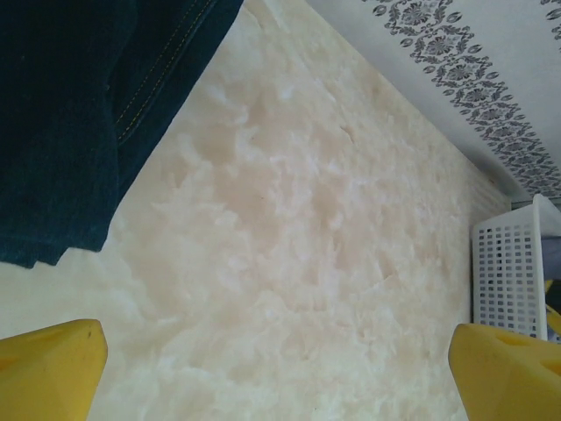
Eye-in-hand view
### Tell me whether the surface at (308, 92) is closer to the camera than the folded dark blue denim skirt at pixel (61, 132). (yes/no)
No

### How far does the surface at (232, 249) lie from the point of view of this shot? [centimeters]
Approx. 27.1 centimeters

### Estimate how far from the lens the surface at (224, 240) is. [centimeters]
Approx. 26.7 centimeters

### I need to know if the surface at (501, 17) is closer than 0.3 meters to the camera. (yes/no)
No

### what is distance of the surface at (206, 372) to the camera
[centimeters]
Approx. 24.5 centimeters

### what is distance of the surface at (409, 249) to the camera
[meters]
Approx. 0.452 meters

